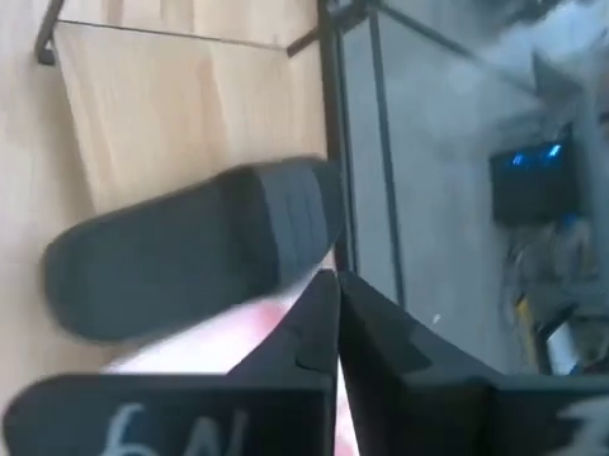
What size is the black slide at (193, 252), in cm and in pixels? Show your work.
Physical size: about 20.9 cm
Opposite edges: (49, 305), (340, 200)
Apparent size = sqrt((340 - 49)^2 + (305 - 200)^2) = 309 px
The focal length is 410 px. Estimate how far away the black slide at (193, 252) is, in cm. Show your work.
Depth = focal length * physical size / apparent size = 410 * 20.9 / 309 = 27.7 cm
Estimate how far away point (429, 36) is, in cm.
199.9
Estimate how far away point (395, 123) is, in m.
1.760
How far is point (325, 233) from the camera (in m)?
0.302
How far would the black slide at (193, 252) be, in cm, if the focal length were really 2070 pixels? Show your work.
Depth = focal length * physical size / apparent size = 2070 * 20.9 / 309 = 140.0 cm
